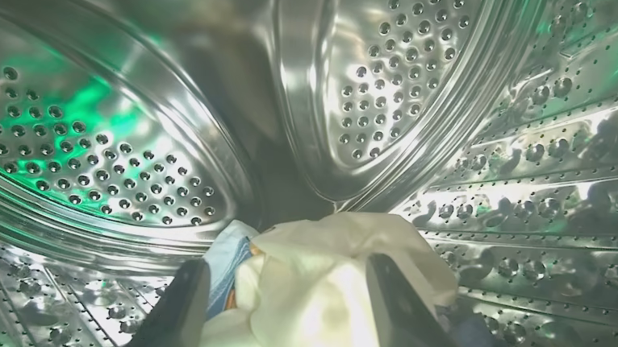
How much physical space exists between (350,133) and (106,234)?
0.779 ft

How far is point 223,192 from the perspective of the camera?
36.4cm

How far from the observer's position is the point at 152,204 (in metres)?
0.362

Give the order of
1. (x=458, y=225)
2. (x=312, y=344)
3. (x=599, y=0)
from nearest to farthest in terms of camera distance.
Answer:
(x=312, y=344), (x=599, y=0), (x=458, y=225)

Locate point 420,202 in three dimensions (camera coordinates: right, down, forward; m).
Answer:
(0.099, 0.026, 0.357)

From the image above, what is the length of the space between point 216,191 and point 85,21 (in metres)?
0.167

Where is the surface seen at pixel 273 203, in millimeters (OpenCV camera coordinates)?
(-33, 28, 373)

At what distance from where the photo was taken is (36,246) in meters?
0.323

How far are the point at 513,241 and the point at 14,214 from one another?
1.283ft

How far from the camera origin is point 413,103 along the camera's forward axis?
14.01 inches

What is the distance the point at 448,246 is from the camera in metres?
0.317

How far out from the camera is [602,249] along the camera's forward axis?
0.762 feet

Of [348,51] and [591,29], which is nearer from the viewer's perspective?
[591,29]

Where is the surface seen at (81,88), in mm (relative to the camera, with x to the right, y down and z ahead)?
(-173, -65, 300)

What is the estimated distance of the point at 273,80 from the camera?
1.023 ft

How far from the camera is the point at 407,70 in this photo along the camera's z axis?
0.343m

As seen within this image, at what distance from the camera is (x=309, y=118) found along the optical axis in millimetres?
337

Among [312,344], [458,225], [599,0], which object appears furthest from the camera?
[458,225]

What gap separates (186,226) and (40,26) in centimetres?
19.8

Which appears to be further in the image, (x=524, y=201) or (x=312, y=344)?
(x=524, y=201)

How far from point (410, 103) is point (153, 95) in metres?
0.213

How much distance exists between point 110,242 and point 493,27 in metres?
0.374

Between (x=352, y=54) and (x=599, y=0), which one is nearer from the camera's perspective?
(x=599, y=0)
